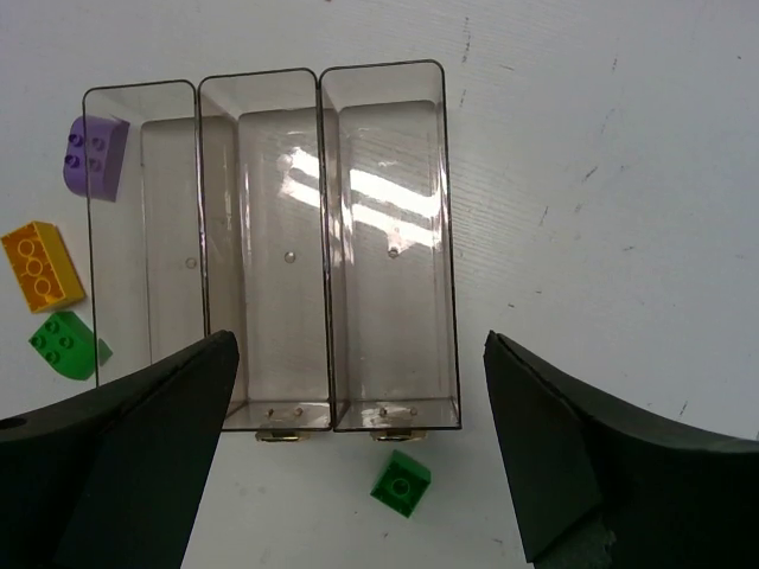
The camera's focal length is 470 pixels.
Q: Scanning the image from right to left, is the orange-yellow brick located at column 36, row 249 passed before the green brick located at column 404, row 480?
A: no
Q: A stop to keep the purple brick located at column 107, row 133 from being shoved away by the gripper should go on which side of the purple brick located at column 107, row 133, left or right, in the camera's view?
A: left
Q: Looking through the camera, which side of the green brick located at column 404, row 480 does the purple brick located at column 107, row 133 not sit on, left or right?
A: right
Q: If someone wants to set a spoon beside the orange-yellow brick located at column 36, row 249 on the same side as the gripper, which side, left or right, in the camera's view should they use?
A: right
